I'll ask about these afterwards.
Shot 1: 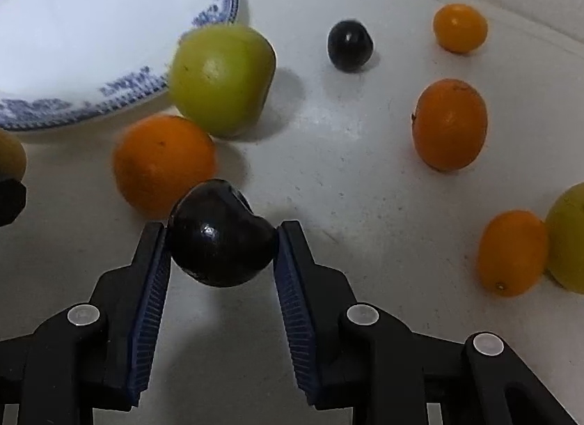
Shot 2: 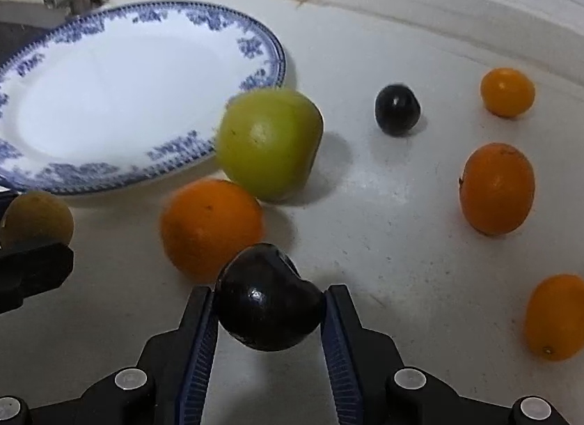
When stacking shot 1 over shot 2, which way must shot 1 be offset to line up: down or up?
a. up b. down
b
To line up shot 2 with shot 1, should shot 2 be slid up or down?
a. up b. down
a
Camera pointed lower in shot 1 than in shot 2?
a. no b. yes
b
